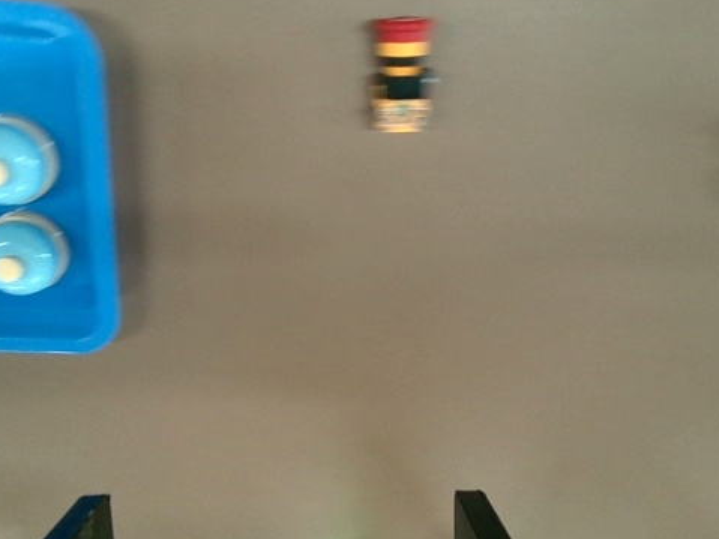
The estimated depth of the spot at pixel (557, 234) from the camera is 51.3 centimeters.
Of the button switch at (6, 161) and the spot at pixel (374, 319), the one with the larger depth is the spot at pixel (374, 319).
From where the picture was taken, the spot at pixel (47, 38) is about 39.7 centimeters away.
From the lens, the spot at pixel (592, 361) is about 57.1 centimeters away.
